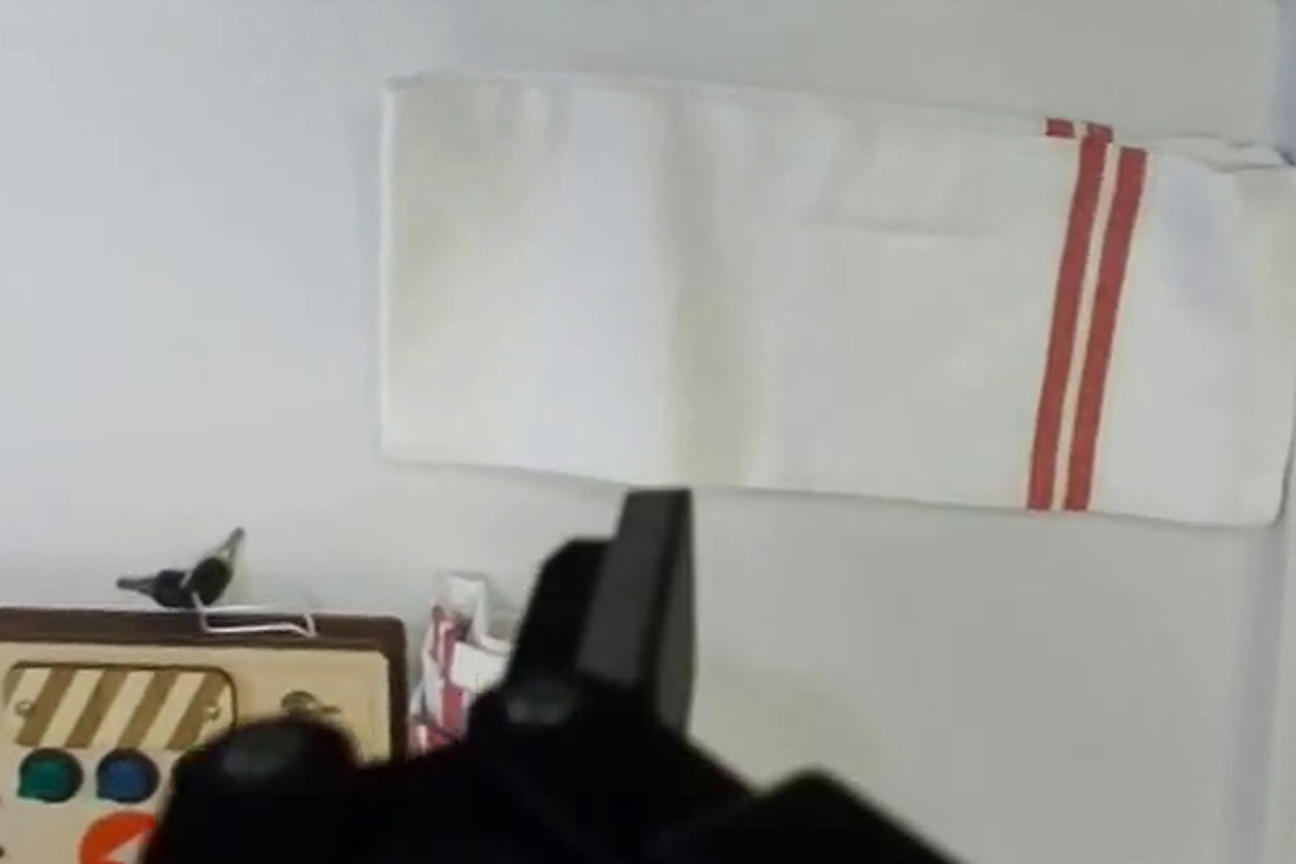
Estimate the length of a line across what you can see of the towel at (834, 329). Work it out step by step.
Real size ≈ 14.9 cm
Edge pixels: (823, 492), (851, 100)
Size in the image = √((851 − 823)² + (492 − 100)²) = 393 px
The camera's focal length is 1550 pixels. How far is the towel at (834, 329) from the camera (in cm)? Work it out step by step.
Distance = focal length × real size ÷ size in the image = 1550 × 14.9 ÷ 393 = 58.8 cm
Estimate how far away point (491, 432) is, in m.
0.581
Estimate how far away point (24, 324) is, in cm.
56.4
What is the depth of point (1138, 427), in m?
0.577
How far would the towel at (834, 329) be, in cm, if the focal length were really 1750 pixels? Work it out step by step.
Distance = focal length × real size ÷ size in the image = 1750 × 14.9 ÷ 393 = 66.3 cm
